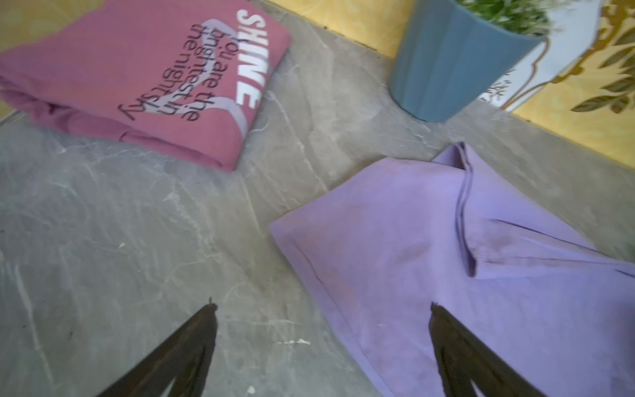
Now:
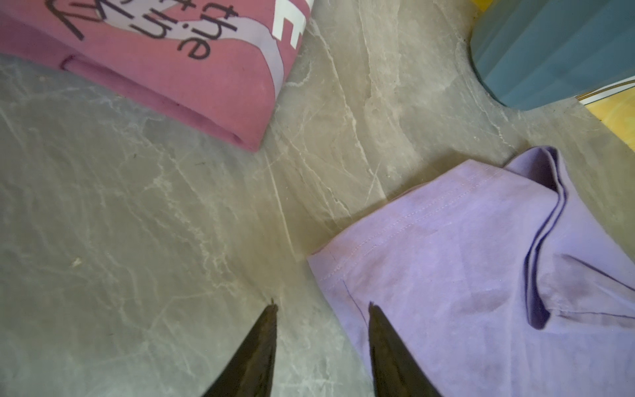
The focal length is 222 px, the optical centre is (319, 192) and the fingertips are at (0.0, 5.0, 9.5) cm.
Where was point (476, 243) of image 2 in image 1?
[401, 211]
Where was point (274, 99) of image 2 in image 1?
[241, 138]
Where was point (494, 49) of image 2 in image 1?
[401, 83]
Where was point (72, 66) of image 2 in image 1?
[126, 138]
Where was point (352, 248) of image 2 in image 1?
[301, 221]
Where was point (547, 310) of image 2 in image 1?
[474, 258]
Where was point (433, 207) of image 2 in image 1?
[363, 188]
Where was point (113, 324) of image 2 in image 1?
[141, 281]
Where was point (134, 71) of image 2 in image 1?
[158, 132]
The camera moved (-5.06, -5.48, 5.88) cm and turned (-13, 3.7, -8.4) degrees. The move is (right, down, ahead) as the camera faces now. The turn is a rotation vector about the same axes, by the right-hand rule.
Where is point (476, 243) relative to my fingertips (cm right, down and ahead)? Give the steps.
Same point in image 1: (401, 211)
Lens distortion: small
Without the rotation = (401, 211) rotated by (13, -3.7, 8.4) degrees = (385, 171)
Disparity in x = 385 - 476 = -91 px
Pixels from centre = 385 - 319 = 66 px
Depth = (focal length * move right - pixels from centre * move ahead) / disparity = (222 * (-5.06) - 66 * 5.88) / (-91) = (-1123.32 - 388.08) / (-91) = -1511.4 / (-91) = 16.6 cm
Right of the camera: about 11.7 cm
Down from the camera: about 3.6 cm
Offset = (right, down, depth) - fingertips = (11.7, 3.6, 16.6) - (0.0, 5.0, 9.5) = (11.7, -1.4, 7.1) cm
Between the fingers? no
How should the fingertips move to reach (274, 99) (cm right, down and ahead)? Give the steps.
Same point in image 1: (241, 138)
Lens distortion: small
Without the rotation = (241, 138) rotated by (13, -3.7, 8.4) degrees = (230, 65)
Disparity in x = 230 - 274 = -44 px
Pixels from centre = 230 - 319 = -89 px
Depth = (focal length * move right - pixels from centre * move ahead) / disparity = (222 * (-5.06) - (-89) * 5.88) / (-44) = (-1123.32 - (-523.32)) / (-44) = -600 / (-44) = 13.6 cm
Right of the camera: about -2.8 cm
Down from the camera: about -5.3 cm
Offset = (right, down, depth) - fingertips = (-2.8, -5.3, 13.6) - (0.0, 5.0, 9.5) = (-2.8, -10.3, 4.1) cm
Between the fingers? no
